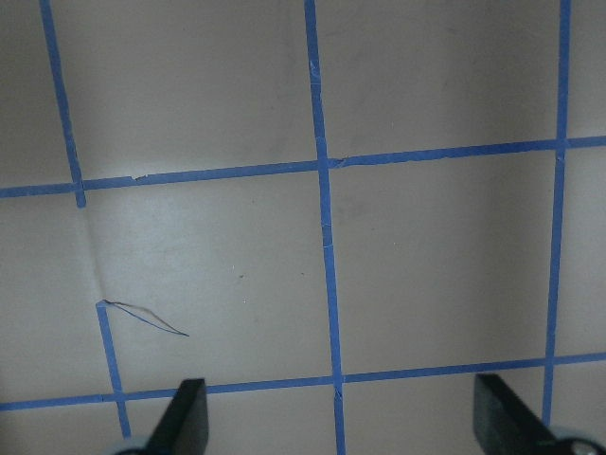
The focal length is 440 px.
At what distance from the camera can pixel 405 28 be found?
1.359 feet

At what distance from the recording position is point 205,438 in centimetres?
14.5

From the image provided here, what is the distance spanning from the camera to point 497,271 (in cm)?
47.0

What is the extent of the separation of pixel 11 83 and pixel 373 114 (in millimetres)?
350

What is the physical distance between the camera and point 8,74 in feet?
1.371

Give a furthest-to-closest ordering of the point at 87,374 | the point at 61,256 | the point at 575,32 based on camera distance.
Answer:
the point at 87,374
the point at 61,256
the point at 575,32

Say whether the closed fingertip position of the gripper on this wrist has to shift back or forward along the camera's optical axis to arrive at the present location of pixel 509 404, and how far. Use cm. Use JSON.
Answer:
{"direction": "back", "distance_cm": 3.8}

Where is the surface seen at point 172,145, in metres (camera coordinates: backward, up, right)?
(-0.435, 0.081, -0.131)

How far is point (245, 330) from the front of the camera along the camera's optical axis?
481 millimetres

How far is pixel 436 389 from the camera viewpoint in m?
0.501

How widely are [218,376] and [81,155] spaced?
0.900ft

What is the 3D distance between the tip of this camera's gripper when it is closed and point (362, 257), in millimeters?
310

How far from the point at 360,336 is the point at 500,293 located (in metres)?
0.158

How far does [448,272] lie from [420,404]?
160 millimetres

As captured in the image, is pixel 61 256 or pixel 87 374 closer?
pixel 61 256

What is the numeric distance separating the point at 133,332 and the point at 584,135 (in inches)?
20.14

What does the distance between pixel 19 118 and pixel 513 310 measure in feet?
1.791

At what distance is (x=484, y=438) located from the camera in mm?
137

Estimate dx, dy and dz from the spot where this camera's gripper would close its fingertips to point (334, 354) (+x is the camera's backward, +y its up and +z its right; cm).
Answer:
(-32.9, -8.4, 2.1)

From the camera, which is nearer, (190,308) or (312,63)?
(312,63)

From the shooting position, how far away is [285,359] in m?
0.490

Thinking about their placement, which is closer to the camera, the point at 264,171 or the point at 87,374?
the point at 264,171

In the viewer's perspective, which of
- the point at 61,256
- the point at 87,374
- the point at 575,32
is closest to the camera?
the point at 575,32

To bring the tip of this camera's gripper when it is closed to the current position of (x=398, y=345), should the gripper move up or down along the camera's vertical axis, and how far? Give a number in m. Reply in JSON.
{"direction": "down", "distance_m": 0.073}

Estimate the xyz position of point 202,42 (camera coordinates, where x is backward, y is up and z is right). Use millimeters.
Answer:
(-414, 174, -97)

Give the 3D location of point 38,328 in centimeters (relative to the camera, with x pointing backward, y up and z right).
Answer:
(-47.7, -11.0, -29.0)

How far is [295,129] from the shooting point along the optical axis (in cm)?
43.4
